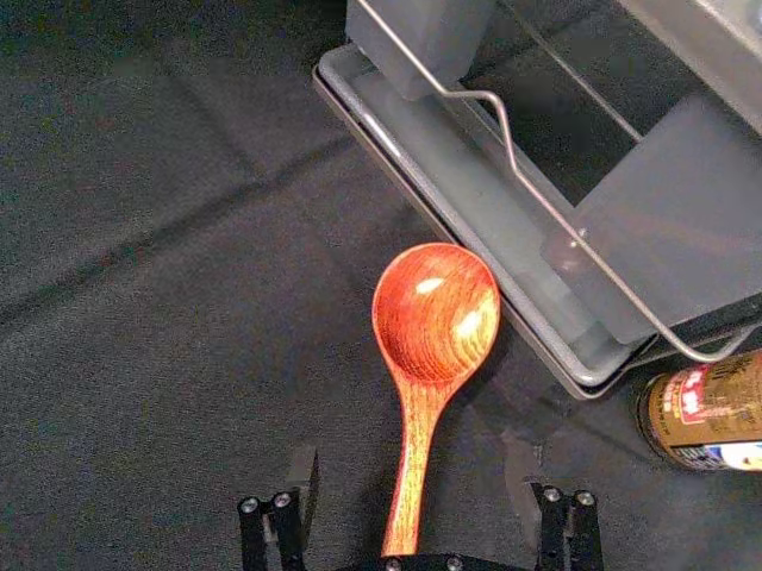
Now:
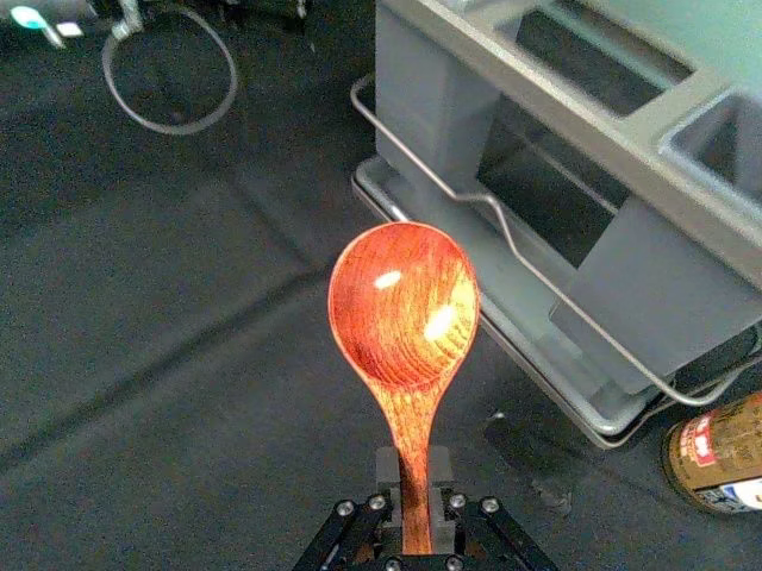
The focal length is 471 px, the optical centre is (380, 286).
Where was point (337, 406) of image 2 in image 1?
[285, 341]
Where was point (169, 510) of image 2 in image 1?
[76, 458]
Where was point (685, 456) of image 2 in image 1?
[668, 411]
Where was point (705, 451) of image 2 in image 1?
[694, 408]
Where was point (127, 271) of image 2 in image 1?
[23, 165]
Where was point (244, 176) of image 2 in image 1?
[179, 57]
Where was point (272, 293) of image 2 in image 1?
[210, 204]
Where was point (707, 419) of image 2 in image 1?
[699, 374]
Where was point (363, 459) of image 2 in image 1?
[313, 404]
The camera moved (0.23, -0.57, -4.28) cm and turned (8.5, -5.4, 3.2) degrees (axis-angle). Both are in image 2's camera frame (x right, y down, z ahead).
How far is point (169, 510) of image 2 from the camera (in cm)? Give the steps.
Match in image 1: (76, 458)
Lens distortion: small
Corrected for the turn = (76, 458) rotated by (-8.5, 5.4, -3.2) degrees = (129, 546)
Shift in x = 129 - 169 = -40 px
Pixels from centre = 129 - 380 = -251 px
Depth = (focal length * move right - pixels from centre * move ahead) / shift = (471 * 0.23 - (-251) * (-4.28)) / (-40) = (108.33 - 1074.28) / (-40) = -965.95 / (-40) = 24.1 cm
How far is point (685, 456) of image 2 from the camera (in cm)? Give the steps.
Match in image 1: (668, 411)
Lens distortion: small
Corrected for the turn = (668, 411) rotated by (-8.5, 5.4, -3.2) degrees = (760, 481)
Shift in x = 760 - 685 = 75 px
Pixels from centre = 760 - 380 = 380 px
Depth = (focal length * move right - pixels from centre * move ahead) / shift = (471 * 0.23 - 380 * (-4.28)) / 75 = (108.33 - (-1626.4)) / 75 = 1734.73 / 75 = 23.1 cm
